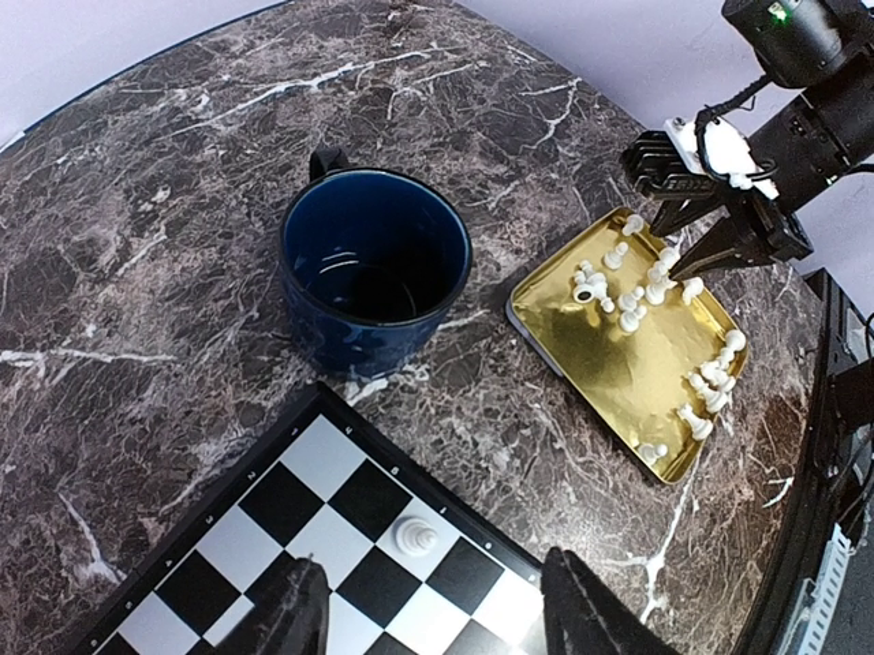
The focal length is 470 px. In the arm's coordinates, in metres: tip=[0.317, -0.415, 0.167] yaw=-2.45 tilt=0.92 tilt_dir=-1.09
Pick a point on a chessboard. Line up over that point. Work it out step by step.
Chessboard: pixel (322, 490)
Spot straight below the gripper: (364, 563)
Error right in the image ~ -0.022 m
Error up in the image ~ 0.036 m
Image right, in the arm's axes = (cos(yaw), sin(yaw)) = (cos(-2.45), sin(-2.45)) = (-0.770, -0.638)
Image up, in the arm's axes = (-sin(yaw), cos(yaw)) = (0.638, -0.770)
Move = error right * image right + error up * image up = -0.022 * (-0.770, -0.638) + 0.036 * (0.638, -0.770) = (0.040, -0.014) m
Target = tip + move = (0.317, -0.415) + (0.040, -0.014) = (0.357, -0.429) m
Distance to move = sqrt(0.040**2 + (-0.014)**2) = 0.042 m
Lined up already (within 0.02 m)? 0.042 >= 0.02, so no
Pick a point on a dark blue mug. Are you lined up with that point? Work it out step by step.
Dark blue mug: pixel (374, 246)
Spot straight below the gripper: (364, 563)
Error right in the image ~ -0.003 m
Error up in the image ~ 0.174 m
Image right, in the arm's axes = (cos(yaw), sin(yaw)) = (cos(-2.45), sin(-2.45)) = (-0.770, -0.638)
Image up, in the arm's axes = (-sin(yaw), cos(yaw)) = (0.638, -0.770)
Move = error right * image right + error up * image up = -0.003 * (-0.770, -0.638) + 0.174 * (0.638, -0.770) = (0.113, -0.132) m
Target = tip + move = (0.317, -0.415) + (0.113, -0.132) = (0.430, -0.547) m
Distance to move = sqrt(0.113**2 + (-0.132)**2) = 0.174 m
Lined up (within 0.02 m)? 0.174 >= 0.02, so no
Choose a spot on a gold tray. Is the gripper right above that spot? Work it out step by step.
Gold tray: pixel (630, 375)
Spot straight below the gripper: (364, 563)
Error right in the image ~ 0.182 m
Error up in the image ~ 0.117 m
Image right, in the arm's axes = (cos(yaw), sin(yaw)) = (cos(-2.45), sin(-2.45)) = (-0.770, -0.638)
Image up, in the arm's axes = (-sin(yaw), cos(yaw)) = (0.638, -0.770)
Move = error right * image right + error up * image up = 0.182 * (-0.770, -0.638) + 0.117 * (0.638, -0.770) = (-0.065, -0.206) m
Target = tip + move = (0.317, -0.415) + (-0.065, -0.206) = (0.252, -0.621) m
Distance to move = sqrt((-0.065)**2 + (-0.206)**2) = 0.216 m
Lined up (within 0.02 m)? 0.216 >= 0.02, so no
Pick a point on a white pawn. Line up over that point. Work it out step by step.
White pawn: pixel (615, 255)
Spot straight below the gripper: (364, 563)
Error right in the image ~ 0.185 m
Error up in the image ~ 0.213 m
Image right, in the arm's axes = (cos(yaw), sin(yaw)) = (cos(-2.45), sin(-2.45)) = (-0.770, -0.638)
Image up, in the arm's axes = (-sin(yaw), cos(yaw)) = (0.638, -0.770)
Move = error right * image right + error up * image up = 0.185 * (-0.770, -0.638) + 0.213 * (0.638, -0.770) = (-0.007, -0.282) m
Target = tip + move = (0.317, -0.415) + (-0.007, -0.282) = (0.310, -0.697) m
Distance to move = sqrt((-0.007)**2 + (-0.282)**2) = 0.282 m
Lined up already (within 0.02 m)? 0.282 >= 0.02, so no
